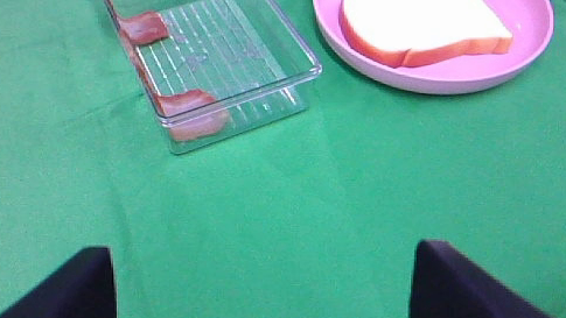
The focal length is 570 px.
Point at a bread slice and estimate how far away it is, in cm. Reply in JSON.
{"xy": [424, 18], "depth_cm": 51.0}
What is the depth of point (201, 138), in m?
0.446
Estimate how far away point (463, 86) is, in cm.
46.9
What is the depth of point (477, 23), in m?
0.508
